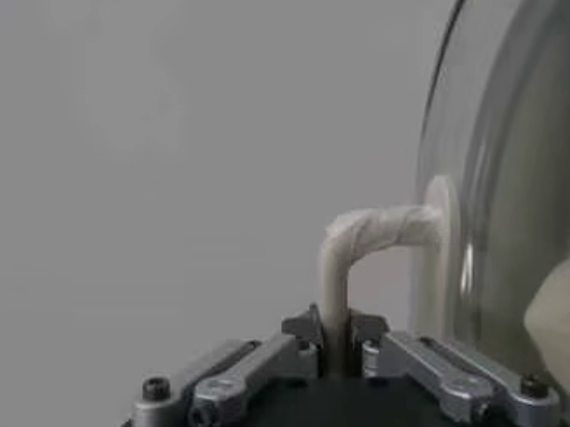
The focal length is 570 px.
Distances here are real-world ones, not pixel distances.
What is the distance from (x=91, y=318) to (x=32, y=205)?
0.118 metres

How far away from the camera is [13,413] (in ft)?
1.752

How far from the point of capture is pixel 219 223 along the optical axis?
21.10 inches

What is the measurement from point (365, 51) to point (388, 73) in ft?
0.100

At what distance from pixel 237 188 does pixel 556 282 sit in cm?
32.0

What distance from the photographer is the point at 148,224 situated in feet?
1.755

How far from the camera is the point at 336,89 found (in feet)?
1.759

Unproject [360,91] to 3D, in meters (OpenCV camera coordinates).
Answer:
(0.072, -0.116, 0.537)

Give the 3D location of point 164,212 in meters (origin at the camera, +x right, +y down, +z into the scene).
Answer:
(-0.112, -0.001, 0.535)

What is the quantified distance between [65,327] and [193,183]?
17.7 centimetres

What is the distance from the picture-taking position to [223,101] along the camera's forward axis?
535mm

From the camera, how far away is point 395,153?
538 millimetres

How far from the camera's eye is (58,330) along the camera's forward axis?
534 mm

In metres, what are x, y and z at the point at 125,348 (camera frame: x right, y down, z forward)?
(-0.146, 0.124, 0.535)

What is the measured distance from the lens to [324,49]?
53.6 cm

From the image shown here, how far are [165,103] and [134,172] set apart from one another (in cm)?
7.1

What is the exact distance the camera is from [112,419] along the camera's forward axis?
1.760ft
